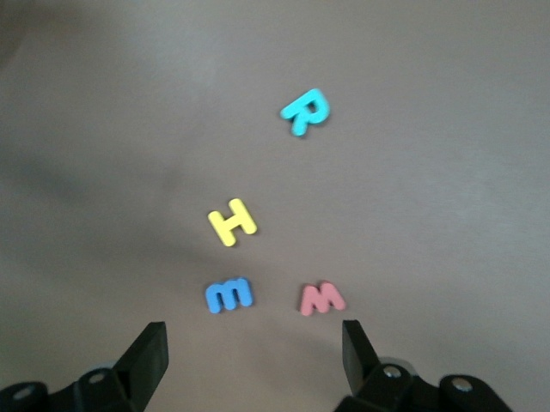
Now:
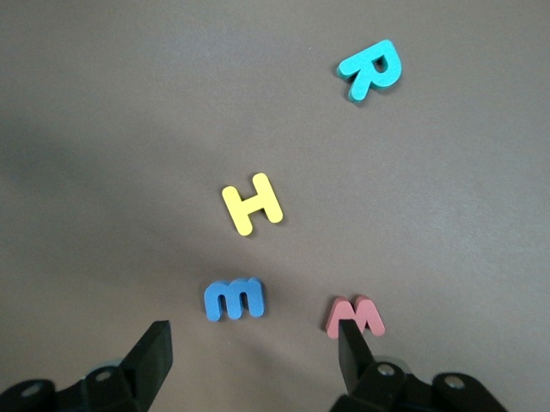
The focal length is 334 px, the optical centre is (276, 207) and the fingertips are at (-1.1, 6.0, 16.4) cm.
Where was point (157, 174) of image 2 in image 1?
[154, 203]
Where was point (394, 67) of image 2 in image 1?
[323, 108]
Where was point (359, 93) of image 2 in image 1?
[300, 130]
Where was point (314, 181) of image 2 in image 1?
[277, 200]
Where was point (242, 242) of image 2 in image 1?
[228, 251]
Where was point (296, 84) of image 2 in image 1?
[252, 128]
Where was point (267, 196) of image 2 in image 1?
[243, 215]
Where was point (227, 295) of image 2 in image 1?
[223, 292]
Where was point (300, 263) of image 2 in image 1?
[275, 262]
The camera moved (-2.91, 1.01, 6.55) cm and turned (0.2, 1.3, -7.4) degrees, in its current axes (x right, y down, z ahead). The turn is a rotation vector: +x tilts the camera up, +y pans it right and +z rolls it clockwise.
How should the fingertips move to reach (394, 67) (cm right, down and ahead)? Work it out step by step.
Same point in image 1: (323, 108)
Lens distortion: small
With the camera's turn undone = (323, 108) rotated by (-0.2, -1.3, 7.4) degrees = (327, 116)
Shift in x = 327 - 394 = -67 px
Pixels from centre = 327 - 276 = 51 px
Depth = (focal length * move right - pixels from centre * move ahead) / shift = (334 * (-2.91) - 51 * 6.55) / (-67) = (-971.94 - 334.05) / (-67) = -1305.99 / (-67) = 19.5 cm
Right of the camera = (x - centre x) * depth / focal length = (394 - 276) * 19.5 / 334 = 6.9 cm
Down from the camera = (y - centre y) * depth / focal length = (67 - 207) * 19.5 / 334 = -8.2 cm
Offset = (right, down, depth) - fingertips = (6.9, -8.2, 19.5) - (-1.1, 6.0, 16.4) = (8.0, -14.2, 3.1) cm
Is that point where the fingertips would close? no
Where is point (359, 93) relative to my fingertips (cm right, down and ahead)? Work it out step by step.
Same point in image 1: (300, 130)
Lens distortion: small
With the camera's turn undone = (300, 130) rotated by (-0.2, -1.3, 7.4) degrees = (302, 135)
Shift in x = 302 - 359 = -57 px
Pixels from centre = 302 - 276 = 26 px
Depth = (focal length * move right - pixels from centre * move ahead) / shift = (334 * (-2.91) - 26 * 6.55) / (-57) = (-971.94 - 170.3) / (-57) = -1142.24 / (-57) = 20.0 cm
Right of the camera = (x - centre x) * depth / focal length = (359 - 276) * 20.0 / 334 = 5.0 cm
Down from the camera = (y - centre y) * depth / focal length = (93 - 207) * 20.0 / 334 = -6.8 cm
Offset = (right, down, depth) - fingertips = (5.0, -6.8, 20.0) - (-1.1, 6.0, 16.4) = (6.1, -12.8, 3.6) cm
Is that point where the fingertips would close? no
